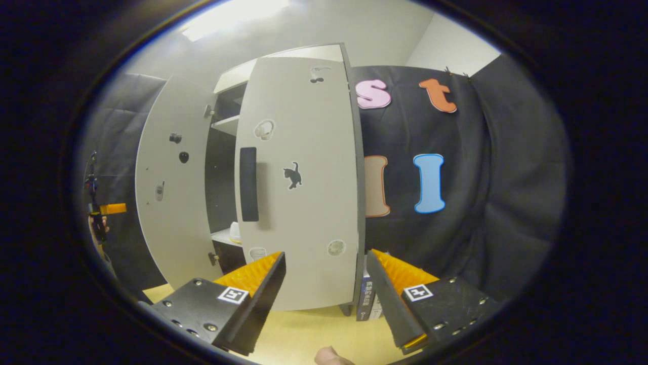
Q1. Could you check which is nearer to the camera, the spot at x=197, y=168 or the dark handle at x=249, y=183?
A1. The dark handle at x=249, y=183 is closer to the camera.

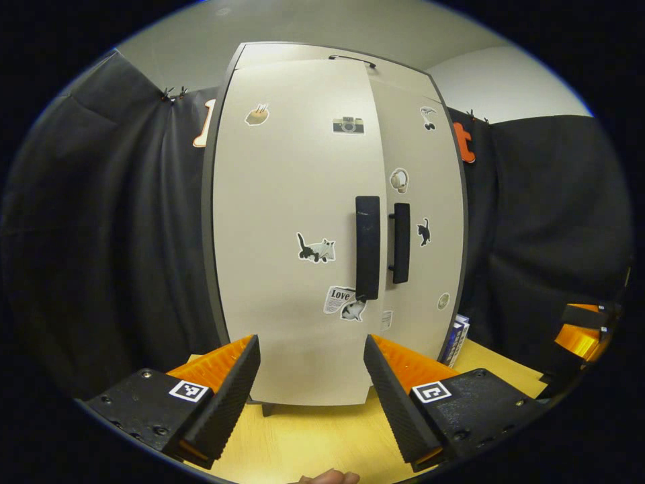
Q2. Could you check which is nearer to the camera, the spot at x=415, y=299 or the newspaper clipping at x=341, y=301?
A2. The newspaper clipping at x=341, y=301 is closer to the camera.

